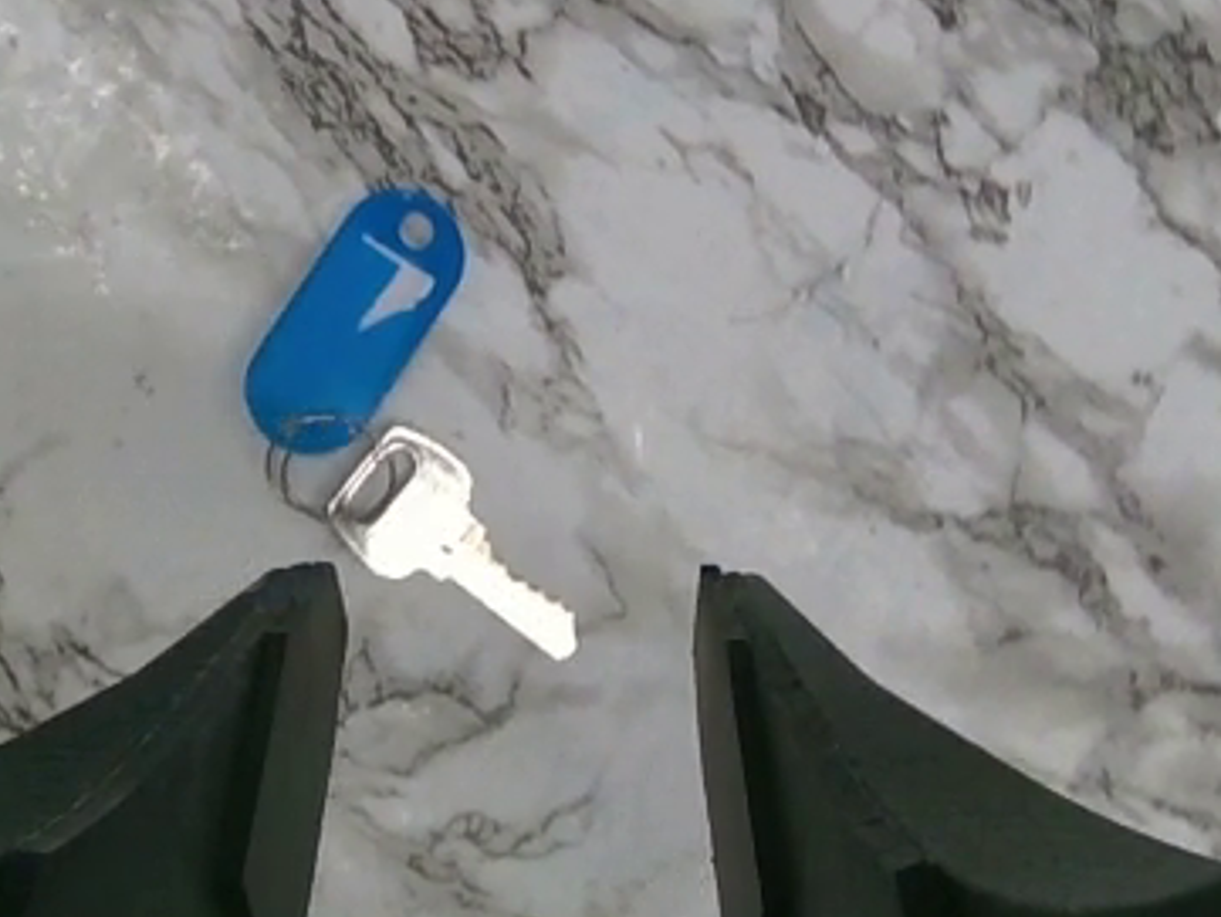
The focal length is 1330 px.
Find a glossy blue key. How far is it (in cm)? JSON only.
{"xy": [329, 360], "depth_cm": 21.9}
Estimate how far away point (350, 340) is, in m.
0.220
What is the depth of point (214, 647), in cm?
11.4
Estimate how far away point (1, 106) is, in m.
0.207
